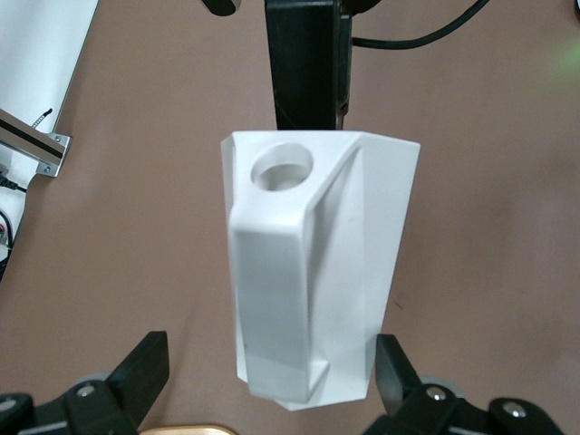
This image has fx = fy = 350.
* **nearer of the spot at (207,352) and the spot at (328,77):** The spot at (328,77)
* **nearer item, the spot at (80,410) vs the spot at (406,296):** The spot at (80,410)
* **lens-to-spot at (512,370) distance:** 582 millimetres
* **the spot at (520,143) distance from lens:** 643 millimetres
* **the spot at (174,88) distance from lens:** 659 millimetres
